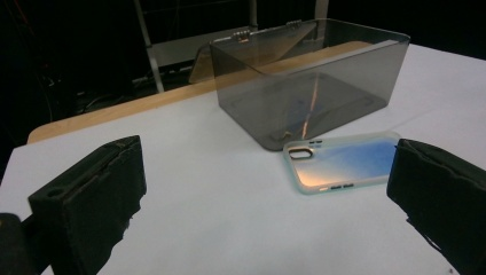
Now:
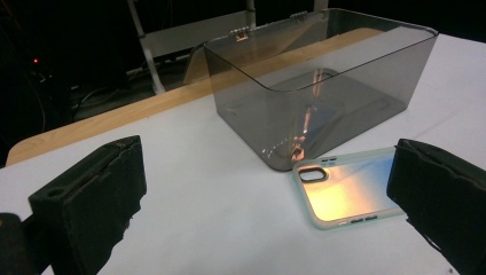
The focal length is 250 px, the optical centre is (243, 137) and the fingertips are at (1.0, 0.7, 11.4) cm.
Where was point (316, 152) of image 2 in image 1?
[305, 137]
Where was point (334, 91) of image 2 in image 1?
[324, 90]
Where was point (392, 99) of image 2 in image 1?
[376, 97]
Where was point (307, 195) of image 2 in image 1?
[294, 168]
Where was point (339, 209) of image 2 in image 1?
[322, 179]
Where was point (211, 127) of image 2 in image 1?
[213, 117]
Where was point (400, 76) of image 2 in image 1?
[380, 77]
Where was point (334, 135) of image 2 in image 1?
[321, 125]
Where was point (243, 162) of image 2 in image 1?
[240, 144]
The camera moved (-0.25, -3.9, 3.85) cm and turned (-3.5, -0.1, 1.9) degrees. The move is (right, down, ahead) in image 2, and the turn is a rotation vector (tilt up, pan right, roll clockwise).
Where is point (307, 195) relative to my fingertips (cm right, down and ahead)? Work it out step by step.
Match in image 1: (294, 168)
Lens distortion: small
With the camera's turn undone = (294, 168) rotated by (3.5, 0.1, -1.9) degrees = (295, 151)
Parallax in y = 151 - 195 = -44 px
Pixels from centre = 151 - 137 = 14 px
Depth = (focal length × move down - pixels from centre × move ahead) / parallax = (250 × (-3.9) - 14 × 3.85) / (-44) = (-975 - 53.9) / (-44) = -1028.9 / (-44) = 23.4 cm
Right of the camera = (x - centre x) × depth / focal length = (307 - 243) × 23.4 / 250 = 6.0 cm
Down from the camera = (y - centre y) × depth / focal length = (195 - 137) × 23.4 / 250 = 5.4 cm
From the fingertips = (right, down, depth) - fingertips = (6.0, 5.4, 23.4) - (1.0, 0.7, 11.4) = (5.0, 4.7, 12.0) cm
Between the fingers? no
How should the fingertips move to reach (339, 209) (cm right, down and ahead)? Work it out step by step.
Match in image 1: (322, 179)
Lens distortion: small
With the camera's turn undone = (322, 179) rotated by (3.5, 0.1, -1.9) degrees = (323, 161)
Parallax in y = 161 - 209 = -48 px
Pixels from centre = 161 - 137 = 24 px
Depth = (focal length × move down - pixels from centre × move ahead) / parallax = (250 × (-3.9) - 24 × 3.85) / (-48) = (-975 - 92.4) / (-48) = -1067.4 / (-48) = 22.2 cm
Right of the camera = (x - centre x) × depth / focal length = (339 - 243) × 22.2 / 250 = 8.5 cm
Down from the camera = (y - centre y) × depth / focal length = (209 - 137) × 22.2 / 250 = 6.4 cm
From the fingertips = (right, down, depth) - fingertips = (8.5, 6.4, 22.2) - (1.0, 0.7, 11.4) = (7.5, 5.7, 10.8) cm
Between the fingers? no
